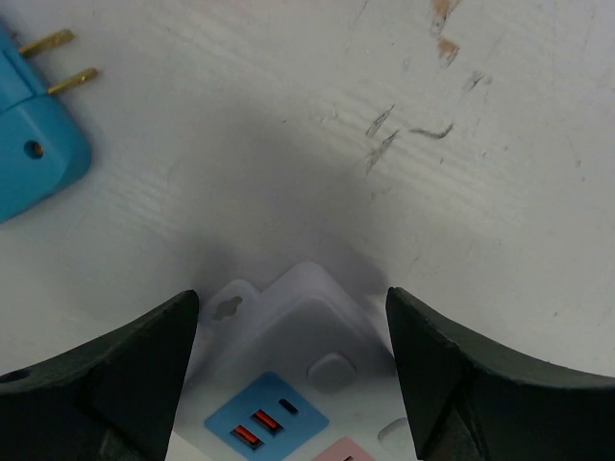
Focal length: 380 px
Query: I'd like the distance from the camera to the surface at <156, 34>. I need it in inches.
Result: about 4.8 inches
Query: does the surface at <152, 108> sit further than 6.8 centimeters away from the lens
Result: yes
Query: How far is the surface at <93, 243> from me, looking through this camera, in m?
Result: about 0.140 meters
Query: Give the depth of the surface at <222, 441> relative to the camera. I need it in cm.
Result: about 14.0 centimeters
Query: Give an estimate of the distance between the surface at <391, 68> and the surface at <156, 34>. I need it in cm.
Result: about 8.0 centimeters
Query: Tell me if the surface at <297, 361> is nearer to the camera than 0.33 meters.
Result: yes
